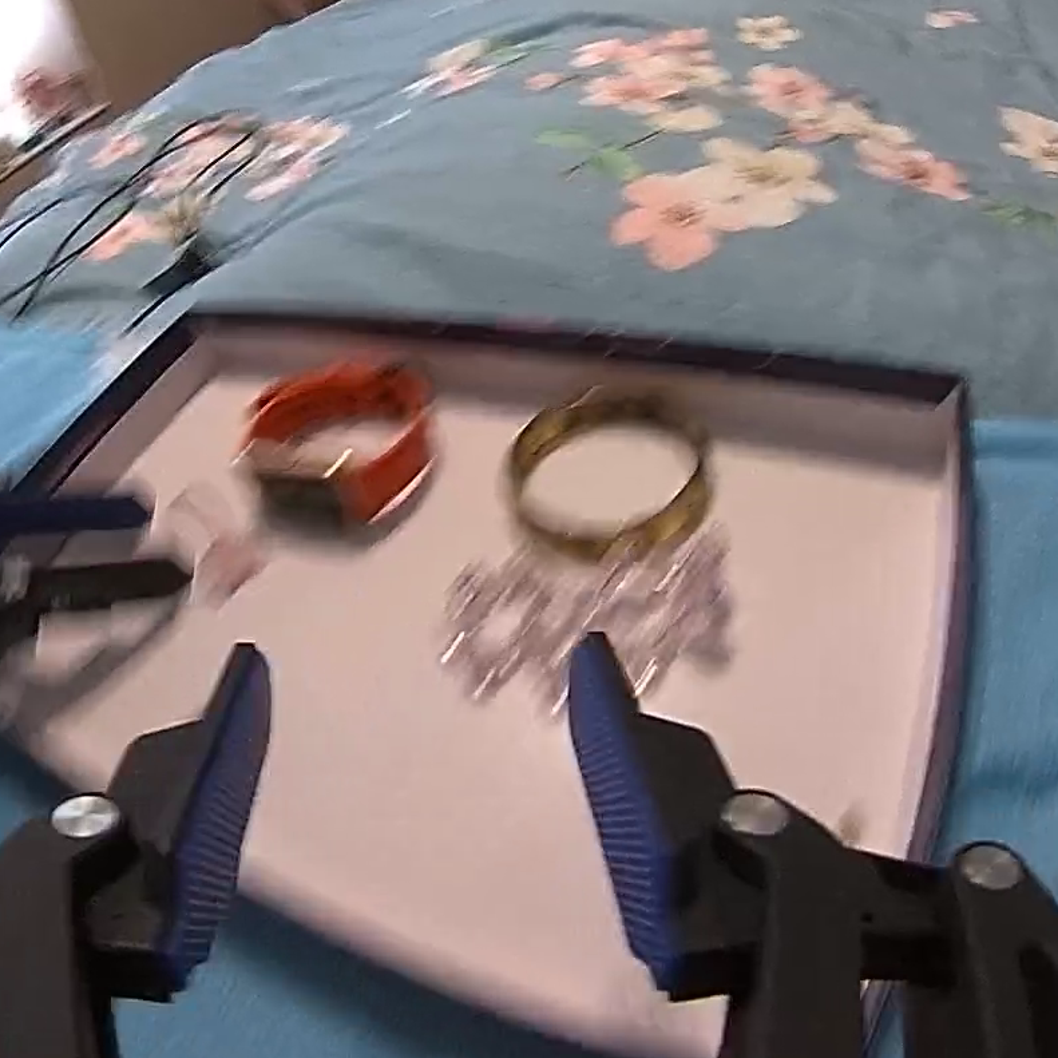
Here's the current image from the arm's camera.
The real width of the orange smartwatch near column 340, row 491 is roughly 62 mm.
The distance separating the orange smartwatch near column 340, row 491 and the tray near column 421, row 823 is roughly 105 mm.
